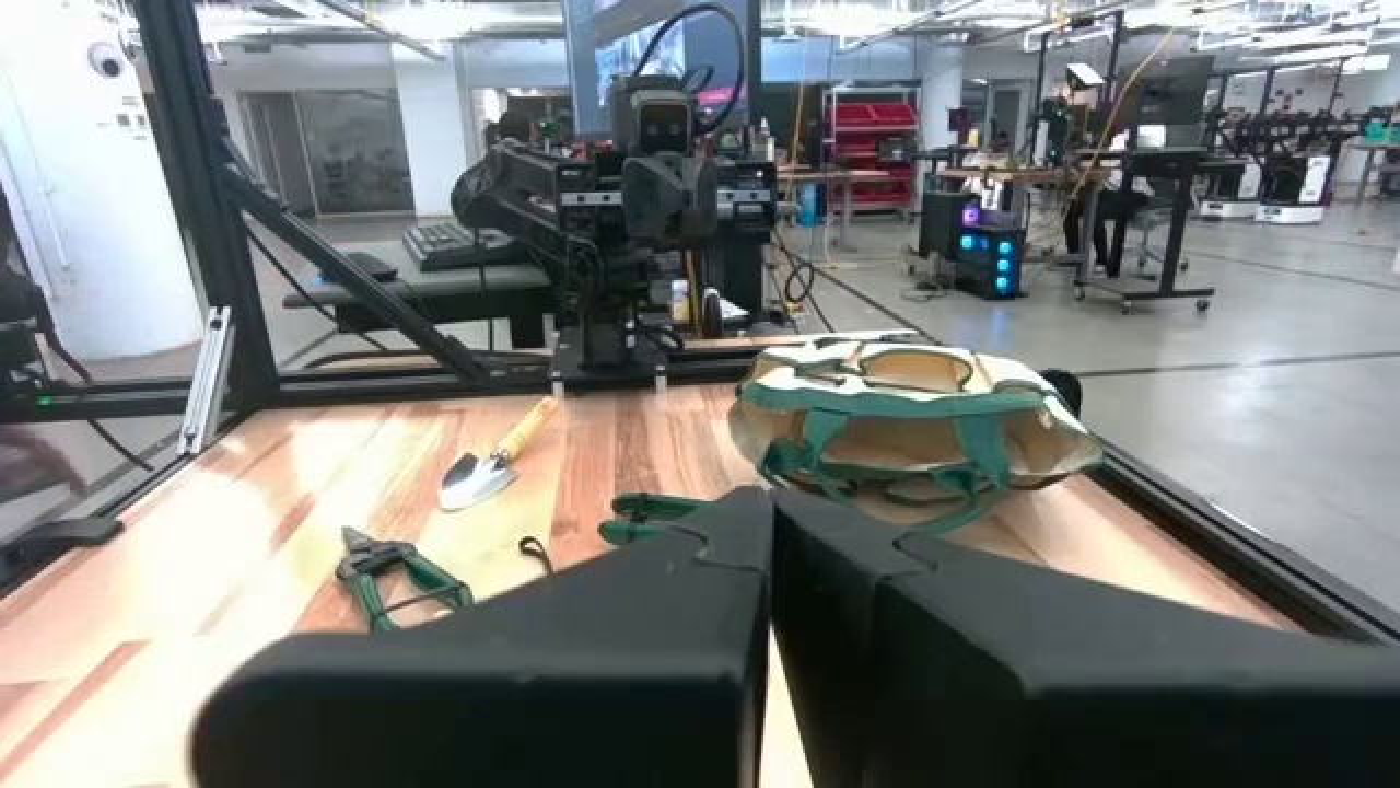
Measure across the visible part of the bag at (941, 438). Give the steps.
Actual size ≈ 22.4 cm
Edge pixels: (739, 398), (1086, 468)
Apparent size = √((1086 − 739)² + (468 − 398)²) = 354 px
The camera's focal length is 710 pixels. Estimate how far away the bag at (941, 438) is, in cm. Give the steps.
Depth = focal length × actual size / apparent size = 710 × 22.4 / 354 = 44.9 cm
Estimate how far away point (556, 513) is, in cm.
50.6
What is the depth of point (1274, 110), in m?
5.053
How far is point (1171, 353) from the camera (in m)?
3.508
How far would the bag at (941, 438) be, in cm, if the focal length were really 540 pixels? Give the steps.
Depth = focal length × actual size / apparent size = 540 × 22.4 / 354 = 34.2 cm
